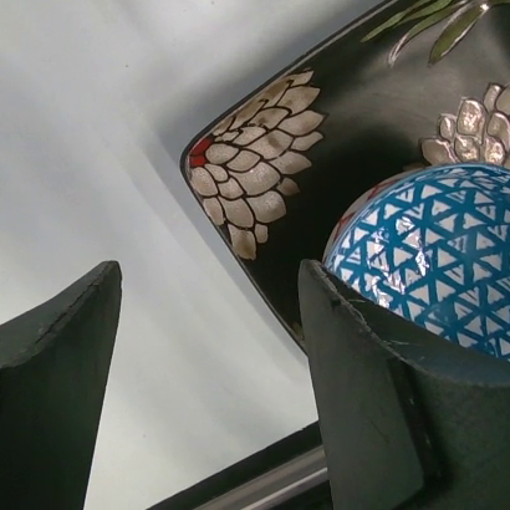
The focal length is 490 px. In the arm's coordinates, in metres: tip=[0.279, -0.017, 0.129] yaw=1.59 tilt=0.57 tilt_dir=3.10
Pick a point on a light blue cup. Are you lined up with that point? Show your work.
Light blue cup: pixel (463, 249)
Going straight down, the gripper lands at: (203, 193)
Error right in the picture ≈ 0.141 m
Error up in the picture ≈ -0.037 m
Picture right, in the arm's axes = (cos(yaw), sin(yaw)) = (cos(1.59), sin(1.59)) = (-0.019, 1.000)
Picture up, in the arm's axes = (-sin(yaw), cos(yaw)) = (-1.000, -0.019)
Move = error right * picture right + error up * picture up = 0.141 * (-0.019, 1.000) + (-0.037) * (-1.000, -0.019) = (0.034, 0.142) m
Target = tip + move = (0.279, -0.017) + (0.034, 0.142) = (0.313, 0.125) m
Length of the move = sqrt(0.034^2 + 0.142^2) = 0.146 m
Lined up (within 0.02 m)? 0.146 >= 0.02, so no
